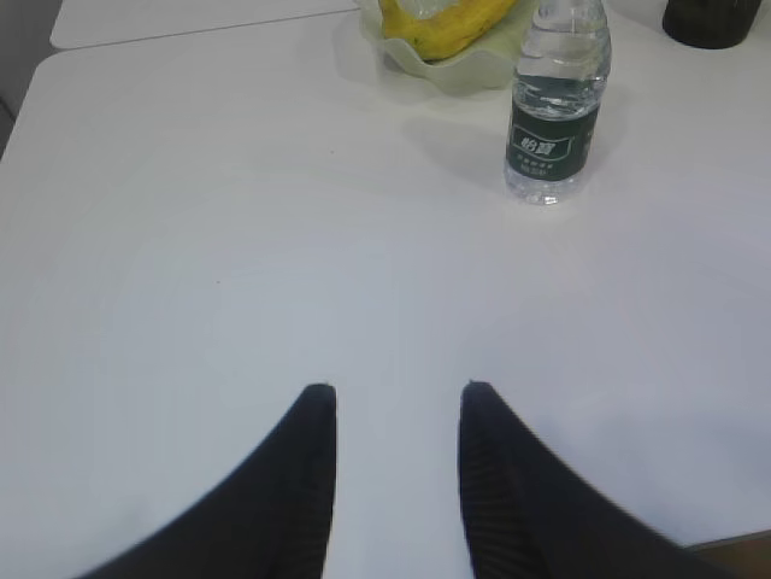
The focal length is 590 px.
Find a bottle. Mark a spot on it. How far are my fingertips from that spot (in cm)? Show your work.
Where the fingertips would meet: at (399, 445), depth ≈ 12.0 cm
Bottle: at (557, 106), depth ≈ 38.7 cm
Forward = object depth - fingertip depth = 38.7 - 12.0 = 26.7 cm
Right of the fingertips ≈ 10.8 cm
Down from the fingertips ≈ -14.1 cm
Straight-line distance = √(forward² + right² + down²) = √(26.7² + 10.8² + (-14.1)²) = 32.1 cm
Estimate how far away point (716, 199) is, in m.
0.445
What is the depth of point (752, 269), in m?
0.403
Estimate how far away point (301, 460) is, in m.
0.087
